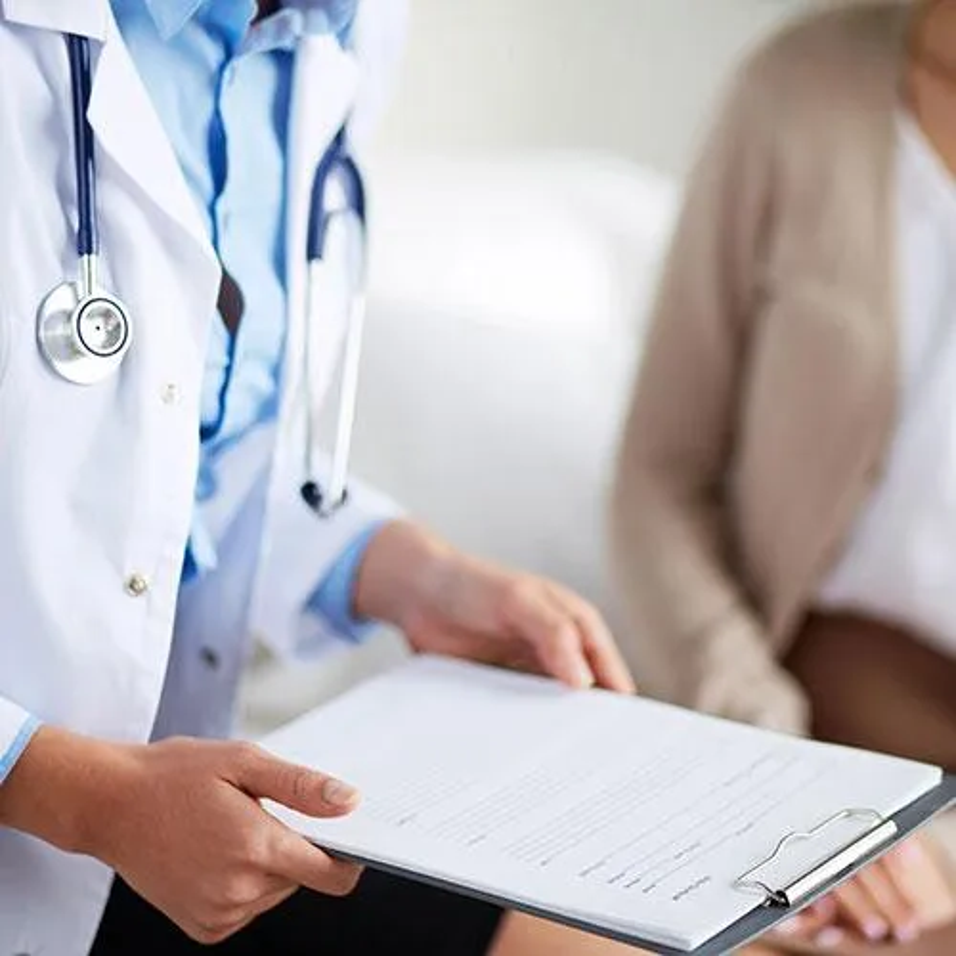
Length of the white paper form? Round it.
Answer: ~0.3 m.
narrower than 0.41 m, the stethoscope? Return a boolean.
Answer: True
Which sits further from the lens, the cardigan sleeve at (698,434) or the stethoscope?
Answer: The cardigan sleeve.
